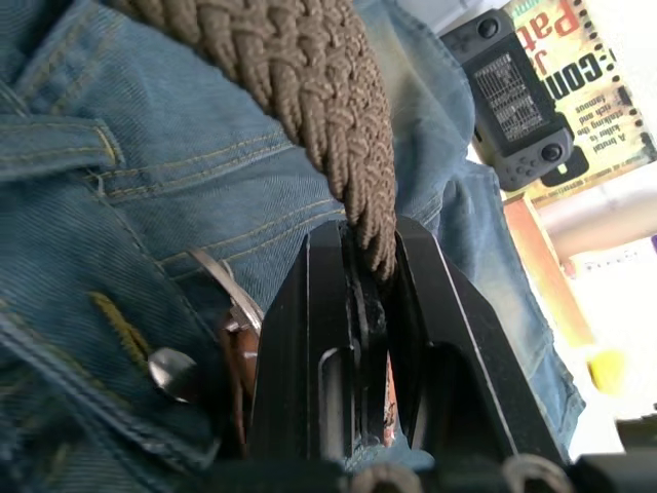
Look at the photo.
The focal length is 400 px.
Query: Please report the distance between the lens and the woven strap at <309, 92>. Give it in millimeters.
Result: 60 mm
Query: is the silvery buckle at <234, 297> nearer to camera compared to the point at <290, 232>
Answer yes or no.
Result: Yes
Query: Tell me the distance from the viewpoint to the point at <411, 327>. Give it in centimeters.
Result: 6.1 cm
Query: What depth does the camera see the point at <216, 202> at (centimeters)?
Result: 14.6 cm
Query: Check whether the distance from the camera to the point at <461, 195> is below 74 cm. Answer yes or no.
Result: Yes
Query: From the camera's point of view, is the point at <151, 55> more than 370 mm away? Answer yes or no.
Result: No
